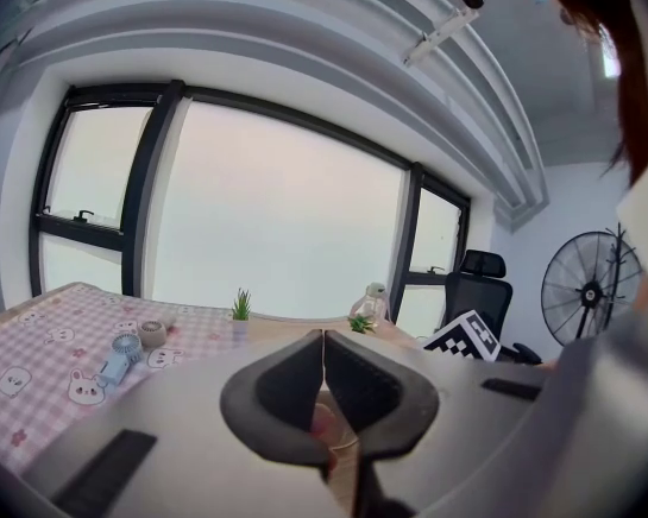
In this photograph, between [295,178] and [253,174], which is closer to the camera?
[253,174]

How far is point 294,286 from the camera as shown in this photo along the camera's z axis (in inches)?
42.29

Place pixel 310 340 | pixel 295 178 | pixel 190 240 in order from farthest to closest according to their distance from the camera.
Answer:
pixel 295 178 → pixel 190 240 → pixel 310 340

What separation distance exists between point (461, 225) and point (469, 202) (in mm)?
270

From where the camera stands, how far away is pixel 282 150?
913 millimetres

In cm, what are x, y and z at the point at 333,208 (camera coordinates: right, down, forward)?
(6.0, -31.6, 108.9)

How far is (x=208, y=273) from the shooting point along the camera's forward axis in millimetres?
879

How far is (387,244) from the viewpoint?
129.9 cm

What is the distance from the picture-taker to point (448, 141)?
974 millimetres

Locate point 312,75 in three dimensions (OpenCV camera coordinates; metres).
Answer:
(-0.053, -0.818, 0.567)

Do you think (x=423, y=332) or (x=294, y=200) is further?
(x=423, y=332)

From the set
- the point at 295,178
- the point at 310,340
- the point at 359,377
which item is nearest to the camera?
the point at 359,377

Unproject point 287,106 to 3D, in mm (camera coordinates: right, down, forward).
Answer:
(-212, -867, 803)

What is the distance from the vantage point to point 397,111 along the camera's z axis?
0.768 metres

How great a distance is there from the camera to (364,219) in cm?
118.9

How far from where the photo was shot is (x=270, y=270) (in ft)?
3.296

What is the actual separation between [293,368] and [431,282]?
68.96 inches

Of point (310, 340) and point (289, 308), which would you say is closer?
point (310, 340)

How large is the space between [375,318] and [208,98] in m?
1.431

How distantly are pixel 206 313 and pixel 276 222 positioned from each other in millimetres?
590

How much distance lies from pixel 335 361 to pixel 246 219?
3.141 ft

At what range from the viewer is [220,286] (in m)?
0.913

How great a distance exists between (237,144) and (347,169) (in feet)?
2.280
